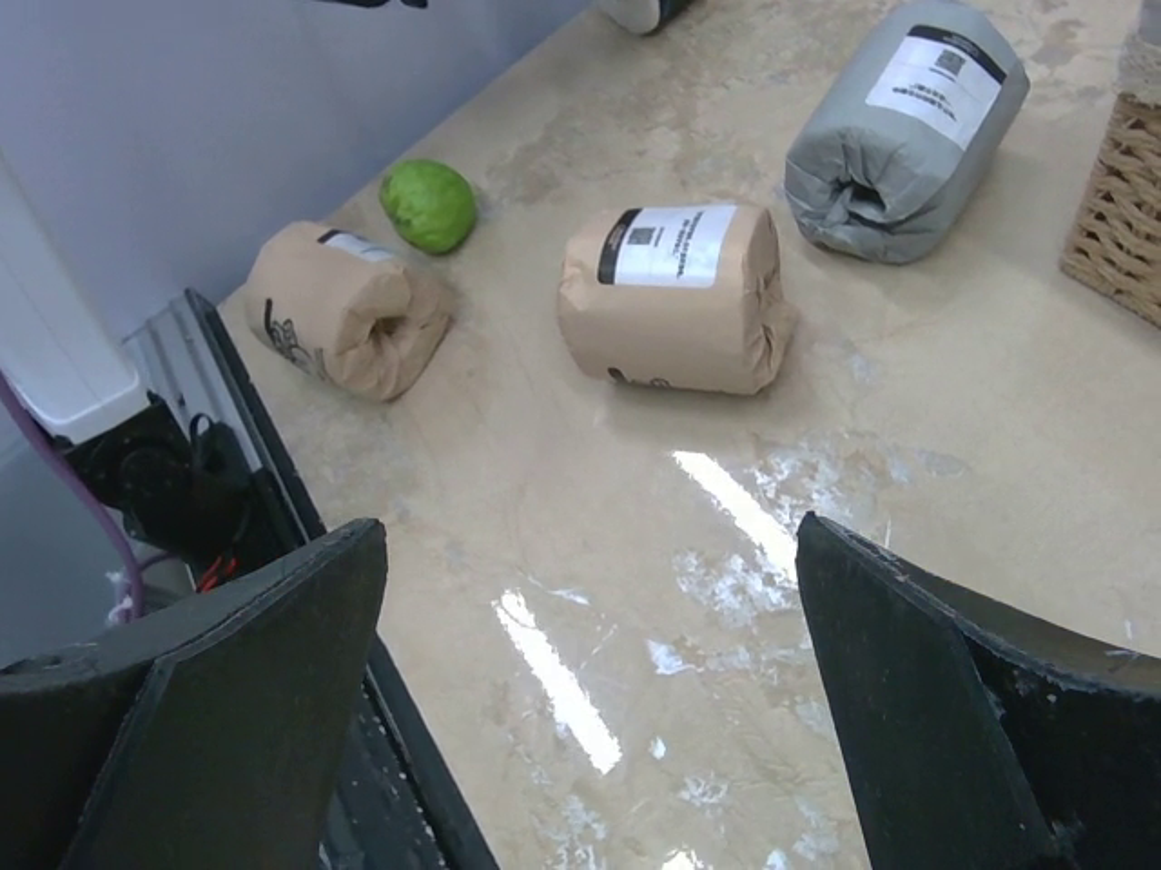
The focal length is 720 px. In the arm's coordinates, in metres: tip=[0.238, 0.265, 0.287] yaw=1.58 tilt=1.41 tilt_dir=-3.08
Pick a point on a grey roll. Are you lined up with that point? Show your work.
Grey roll: pixel (904, 127)
Where the gripper would land if lowered straight down: (761, 728)
Gap right in the picture ≈ 0.126 m
Gap up in the picture ≈ 0.282 m
Picture right, in the arm's axes = (cos(yaw), sin(yaw)) = (cos(1.58), sin(1.58)) = (-0.009, 1.000)
Picture up, in the arm's axes = (-sin(yaw), cos(yaw)) = (-1.000, -0.009)
Move = gap right * picture right + gap up * picture up = 0.126 * (-0.009, 1.000) + 0.282 * (-1.000, -0.009) = (-0.283, 0.123) m
Goal = tip + move = (0.238, 0.265) + (-0.283, 0.123) = (-0.045, 0.388) m
Length of the move = sqrt((-0.283)^2 + 0.123^2) = 0.309 m
Lined up (within 0.02 m)? 0.309 >= 0.02, so no
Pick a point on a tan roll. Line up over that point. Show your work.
Tan roll: pixel (673, 294)
Where the gripper would land if lowered straight down: (761, 728)
Gap right in the picture ≈ -0.009 m
Gap up in the picture ≈ 0.206 m
Picture right, in the arm's axes = (cos(yaw), sin(yaw)) = (cos(1.58), sin(1.58)) = (-0.009, 1.000)
Picture up, in the arm's axes = (-sin(yaw), cos(yaw)) = (-1.000, -0.009)
Move = gap right * picture right + gap up * picture up = -0.009 * (-0.009, 1.000) + 0.206 * (-1.000, -0.009) = (-0.206, -0.011) m
Goal = tip + move = (0.238, 0.265) + (-0.206, -0.011) = (0.032, 0.254) m
Length of the move = sqrt((-0.206)^2 + (-0.011)^2) = 0.206 m
Lined up before the move (within 0.02 m)? 0.206 >= 0.02, so no
